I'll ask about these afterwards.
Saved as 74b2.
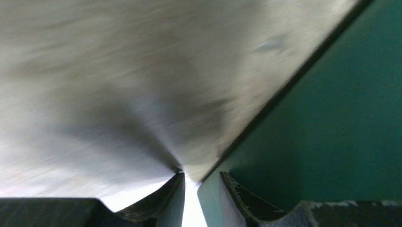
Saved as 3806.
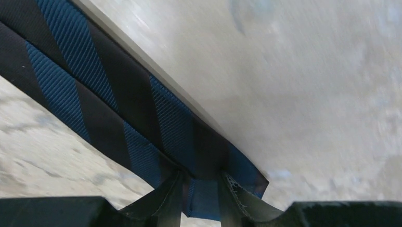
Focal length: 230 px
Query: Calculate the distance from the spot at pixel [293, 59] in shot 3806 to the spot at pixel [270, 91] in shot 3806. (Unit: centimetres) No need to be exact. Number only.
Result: 2
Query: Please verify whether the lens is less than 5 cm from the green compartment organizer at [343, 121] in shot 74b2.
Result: No.
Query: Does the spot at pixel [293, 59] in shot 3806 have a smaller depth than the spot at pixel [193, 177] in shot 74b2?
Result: Yes.
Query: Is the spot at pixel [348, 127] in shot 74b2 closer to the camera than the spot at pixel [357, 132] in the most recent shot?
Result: Yes.
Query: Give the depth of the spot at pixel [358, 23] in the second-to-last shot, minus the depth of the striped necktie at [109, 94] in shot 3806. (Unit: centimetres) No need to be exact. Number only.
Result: -4
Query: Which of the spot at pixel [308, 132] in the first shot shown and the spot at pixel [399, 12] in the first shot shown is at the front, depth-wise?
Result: spot at pixel [399, 12] in the first shot shown
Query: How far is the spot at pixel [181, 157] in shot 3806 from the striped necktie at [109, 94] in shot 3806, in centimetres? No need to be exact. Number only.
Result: 6
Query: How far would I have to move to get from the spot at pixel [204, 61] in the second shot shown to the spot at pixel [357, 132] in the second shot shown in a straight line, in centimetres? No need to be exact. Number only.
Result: 10
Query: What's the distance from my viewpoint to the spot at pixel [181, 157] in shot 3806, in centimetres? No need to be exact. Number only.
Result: 14
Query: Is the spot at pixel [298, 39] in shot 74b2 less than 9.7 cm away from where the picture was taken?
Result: Yes.
